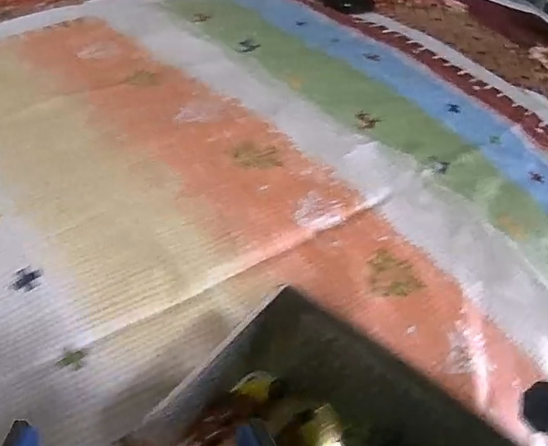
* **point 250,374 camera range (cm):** 24
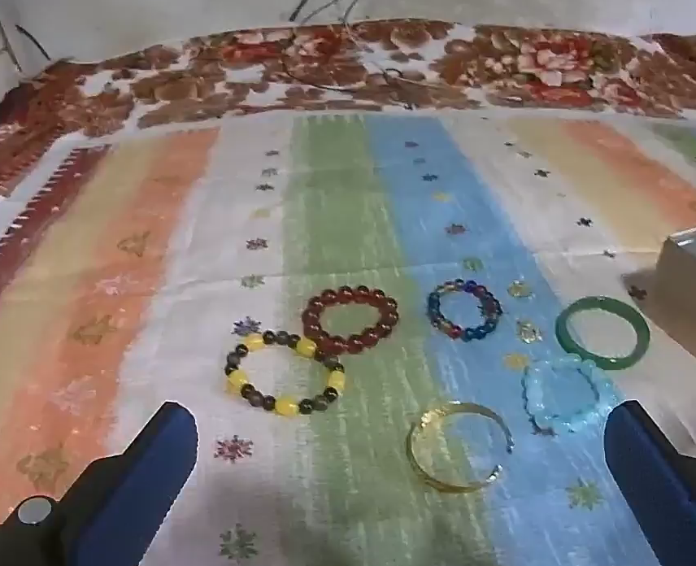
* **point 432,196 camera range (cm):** 53
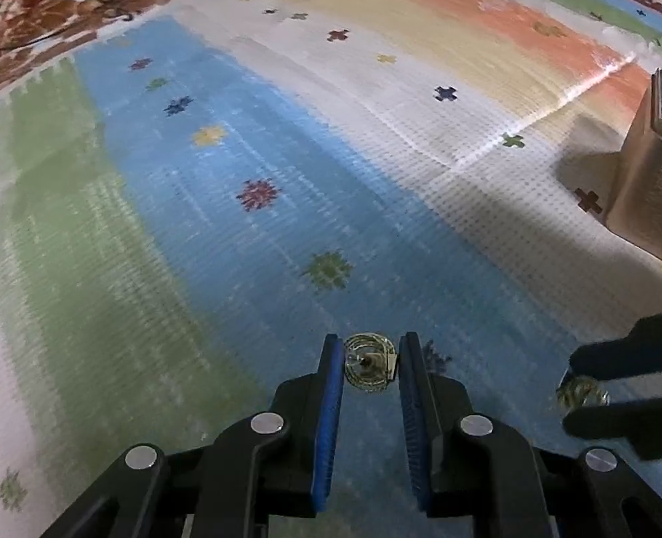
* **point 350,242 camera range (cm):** 19
